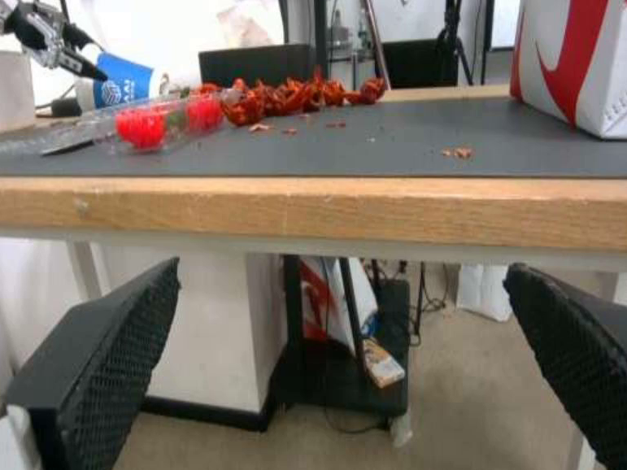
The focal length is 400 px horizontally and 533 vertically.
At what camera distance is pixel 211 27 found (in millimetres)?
881

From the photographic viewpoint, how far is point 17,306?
4.319 feet

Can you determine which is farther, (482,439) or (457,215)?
(482,439)

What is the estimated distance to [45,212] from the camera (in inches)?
11.53

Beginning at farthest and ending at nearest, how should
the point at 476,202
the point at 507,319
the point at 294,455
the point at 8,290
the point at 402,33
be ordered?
the point at 402,33
the point at 507,319
the point at 8,290
the point at 294,455
the point at 476,202

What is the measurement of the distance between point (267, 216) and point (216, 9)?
2.492 feet

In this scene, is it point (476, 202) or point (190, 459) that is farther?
point (190, 459)

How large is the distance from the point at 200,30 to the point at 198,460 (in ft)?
2.849

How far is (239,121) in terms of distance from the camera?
0.471 m

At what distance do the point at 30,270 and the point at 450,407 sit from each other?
1.383 m

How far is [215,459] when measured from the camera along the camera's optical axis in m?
1.112

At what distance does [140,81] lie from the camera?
611 mm

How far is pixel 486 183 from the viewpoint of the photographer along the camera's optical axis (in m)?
0.227

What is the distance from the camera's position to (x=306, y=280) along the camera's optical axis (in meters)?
1.304

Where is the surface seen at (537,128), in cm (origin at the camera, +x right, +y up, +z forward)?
(19.5, 7.0, 35.0)

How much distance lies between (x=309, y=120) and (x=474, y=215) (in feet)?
0.981

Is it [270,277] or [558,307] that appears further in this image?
[270,277]

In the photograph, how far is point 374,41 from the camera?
252.8cm

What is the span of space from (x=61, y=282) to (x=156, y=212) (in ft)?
4.053

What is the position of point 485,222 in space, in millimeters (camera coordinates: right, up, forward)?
(90, 5, 210)

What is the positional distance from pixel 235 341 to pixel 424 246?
3.222ft

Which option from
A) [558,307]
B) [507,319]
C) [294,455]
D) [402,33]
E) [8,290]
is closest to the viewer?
[558,307]

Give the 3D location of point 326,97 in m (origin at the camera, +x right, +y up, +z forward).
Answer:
(0.017, 0.154, 0.595)
